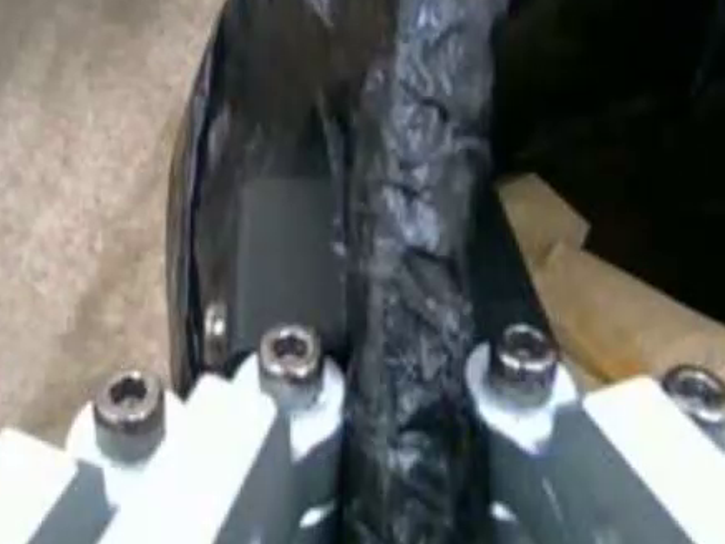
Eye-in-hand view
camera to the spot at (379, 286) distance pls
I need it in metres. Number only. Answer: 0.097
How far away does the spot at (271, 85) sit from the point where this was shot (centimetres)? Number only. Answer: 14.4
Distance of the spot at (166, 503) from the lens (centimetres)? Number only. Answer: 7.4
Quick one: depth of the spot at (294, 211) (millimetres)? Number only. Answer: 115
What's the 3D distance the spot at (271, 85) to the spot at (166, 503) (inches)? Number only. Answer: 3.2
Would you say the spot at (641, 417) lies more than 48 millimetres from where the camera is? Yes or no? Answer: yes
